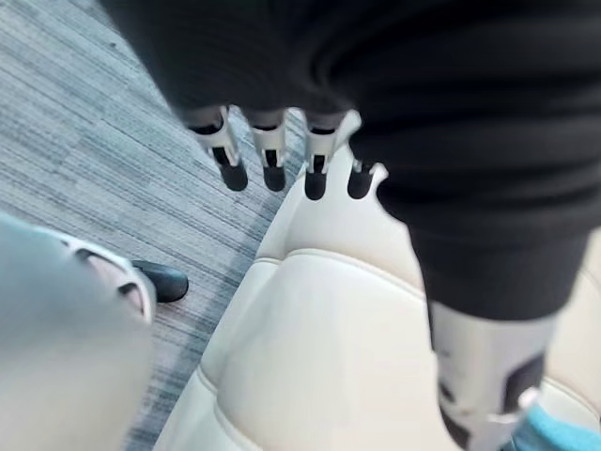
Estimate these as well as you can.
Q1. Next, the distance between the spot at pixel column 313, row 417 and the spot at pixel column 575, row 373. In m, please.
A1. roughly 0.405 metres

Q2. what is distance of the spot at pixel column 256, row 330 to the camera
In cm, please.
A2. Roughly 30.7 centimetres.

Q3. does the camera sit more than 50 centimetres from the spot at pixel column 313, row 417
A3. no

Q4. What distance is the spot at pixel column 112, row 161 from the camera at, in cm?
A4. I'd estimate 51.0 centimetres.

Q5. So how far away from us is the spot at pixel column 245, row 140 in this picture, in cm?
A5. Depth: 62.8 centimetres.

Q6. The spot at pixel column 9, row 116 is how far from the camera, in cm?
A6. Roughly 45.1 centimetres from the viewpoint.

